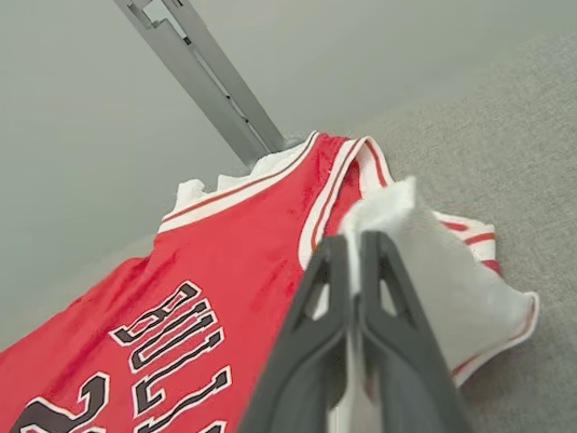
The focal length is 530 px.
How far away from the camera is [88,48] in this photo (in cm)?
71.0

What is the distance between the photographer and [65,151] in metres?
0.803

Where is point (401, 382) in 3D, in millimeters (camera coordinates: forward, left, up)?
(73, -16, -23)

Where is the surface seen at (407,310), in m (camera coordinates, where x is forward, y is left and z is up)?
(0.087, -0.020, -0.015)

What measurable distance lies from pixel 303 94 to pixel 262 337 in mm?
516

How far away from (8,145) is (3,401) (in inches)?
20.05

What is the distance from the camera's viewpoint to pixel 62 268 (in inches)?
36.98

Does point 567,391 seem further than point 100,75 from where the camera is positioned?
No

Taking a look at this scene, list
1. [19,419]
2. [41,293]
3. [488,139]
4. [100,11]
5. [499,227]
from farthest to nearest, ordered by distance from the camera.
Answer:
1. [100,11]
2. [41,293]
3. [19,419]
4. [488,139]
5. [499,227]

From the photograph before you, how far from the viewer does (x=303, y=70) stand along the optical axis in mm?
728

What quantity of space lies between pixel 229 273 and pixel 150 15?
1.517ft

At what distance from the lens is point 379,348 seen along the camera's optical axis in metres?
0.079

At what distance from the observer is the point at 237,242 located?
0.381 meters

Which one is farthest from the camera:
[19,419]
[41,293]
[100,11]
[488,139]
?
[100,11]

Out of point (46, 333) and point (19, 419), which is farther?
point (46, 333)

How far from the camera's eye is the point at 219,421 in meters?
0.263

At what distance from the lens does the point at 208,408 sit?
274 mm

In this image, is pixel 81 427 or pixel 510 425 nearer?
pixel 510 425

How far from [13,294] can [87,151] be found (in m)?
0.348

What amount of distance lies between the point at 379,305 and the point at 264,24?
2.168 ft

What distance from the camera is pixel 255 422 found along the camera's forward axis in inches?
2.66

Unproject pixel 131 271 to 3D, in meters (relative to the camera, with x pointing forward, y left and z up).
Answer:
(0.426, 0.121, -0.043)

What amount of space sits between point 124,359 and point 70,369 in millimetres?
48
